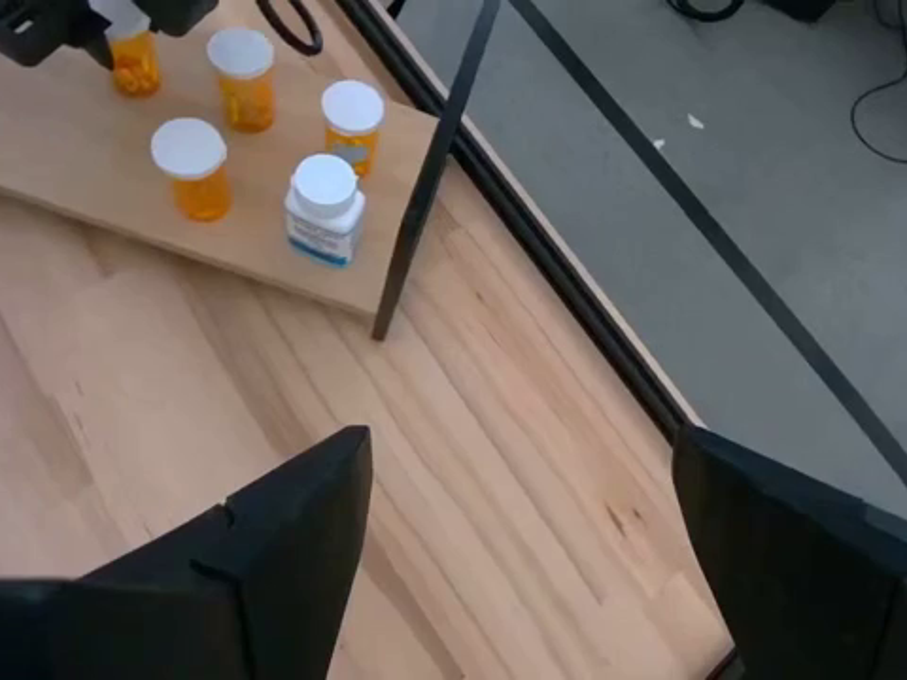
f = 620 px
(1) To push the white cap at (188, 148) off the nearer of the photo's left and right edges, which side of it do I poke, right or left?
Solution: right
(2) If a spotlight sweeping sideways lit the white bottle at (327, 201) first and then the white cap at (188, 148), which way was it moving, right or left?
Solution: left
